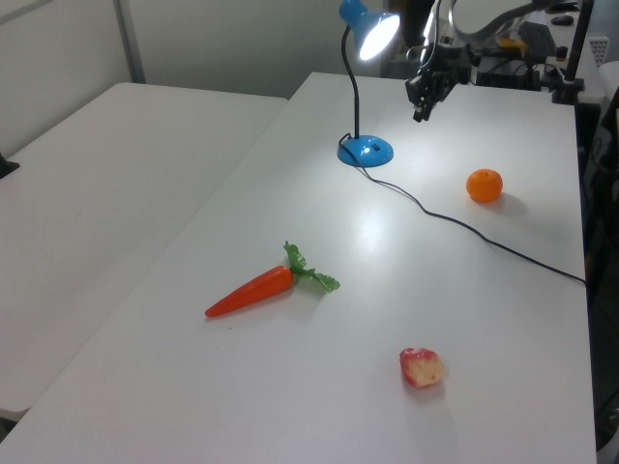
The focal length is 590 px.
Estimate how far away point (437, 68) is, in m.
1.18
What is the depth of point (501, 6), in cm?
96.0
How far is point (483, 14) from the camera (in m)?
0.98
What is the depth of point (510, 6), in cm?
95.3
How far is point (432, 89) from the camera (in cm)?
122.5
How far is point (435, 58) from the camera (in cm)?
116.6
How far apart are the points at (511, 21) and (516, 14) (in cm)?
7.4
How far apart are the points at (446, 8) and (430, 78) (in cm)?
14.9
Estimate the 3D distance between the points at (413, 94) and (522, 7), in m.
0.30
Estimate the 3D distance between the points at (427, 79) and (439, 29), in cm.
11.0
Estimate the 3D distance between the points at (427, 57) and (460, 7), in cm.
19.0
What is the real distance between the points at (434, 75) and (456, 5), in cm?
22.3
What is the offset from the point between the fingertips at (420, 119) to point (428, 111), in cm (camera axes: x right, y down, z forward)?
1.6, -1.4, -1.6
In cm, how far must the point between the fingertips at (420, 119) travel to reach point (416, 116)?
2.7
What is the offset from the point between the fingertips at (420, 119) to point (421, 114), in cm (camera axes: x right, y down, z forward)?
-0.3, -0.5, -2.7
